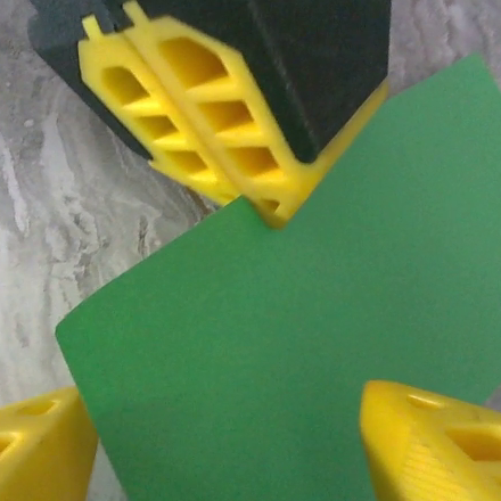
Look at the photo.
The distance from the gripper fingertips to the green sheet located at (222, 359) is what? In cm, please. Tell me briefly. Roughly 1.1 cm.
